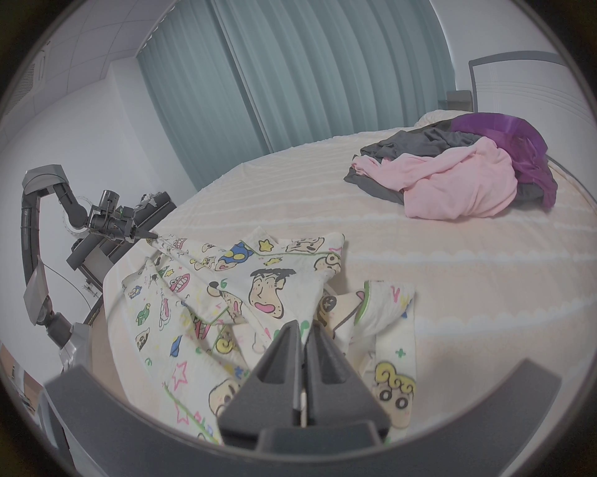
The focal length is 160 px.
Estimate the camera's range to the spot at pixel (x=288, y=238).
The depth is 24.8 centimeters.

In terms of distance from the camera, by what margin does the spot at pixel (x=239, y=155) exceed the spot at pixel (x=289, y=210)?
The spot at pixel (x=239, y=155) is farther by 129.4 centimeters.

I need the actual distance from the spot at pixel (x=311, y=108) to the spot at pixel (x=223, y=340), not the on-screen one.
Best guess: 157.4 centimeters.

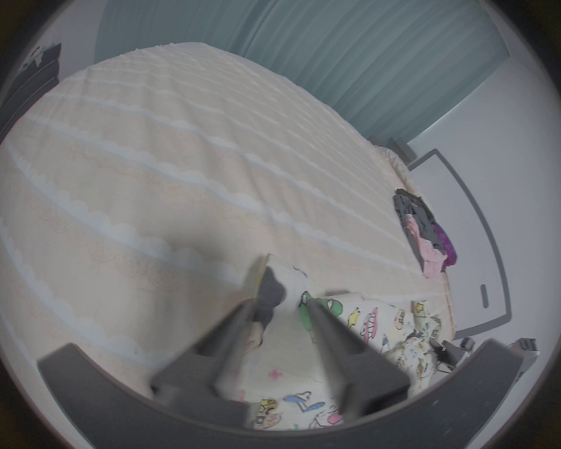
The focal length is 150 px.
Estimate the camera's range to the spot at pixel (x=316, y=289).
The depth is 15.2 centimeters.

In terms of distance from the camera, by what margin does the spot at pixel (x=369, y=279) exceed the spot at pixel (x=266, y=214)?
The spot at pixel (x=369, y=279) is farther by 4.5 centimeters.

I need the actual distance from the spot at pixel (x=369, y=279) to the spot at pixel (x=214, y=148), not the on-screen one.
Best guess: 29.2 centimeters.

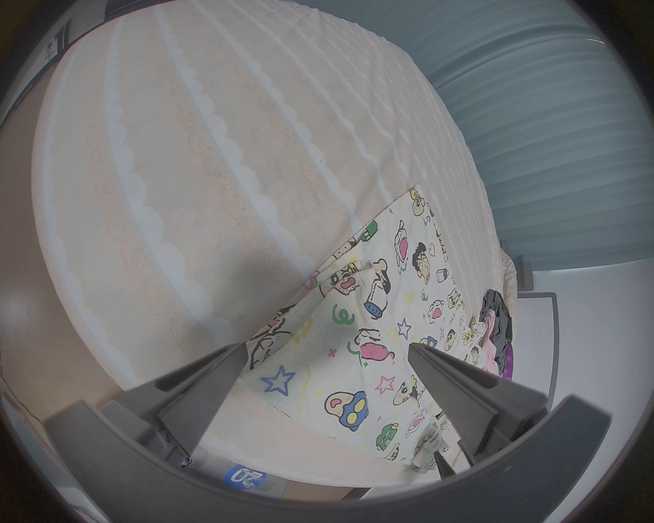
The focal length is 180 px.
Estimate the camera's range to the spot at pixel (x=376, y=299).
The depth is 14.9 centimeters.

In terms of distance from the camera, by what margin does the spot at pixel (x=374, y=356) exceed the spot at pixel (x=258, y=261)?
The spot at pixel (x=374, y=356) is farther by 2.6 centimeters.

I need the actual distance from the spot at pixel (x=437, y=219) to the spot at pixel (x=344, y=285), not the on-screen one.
Best guess: 27.0 centimeters.

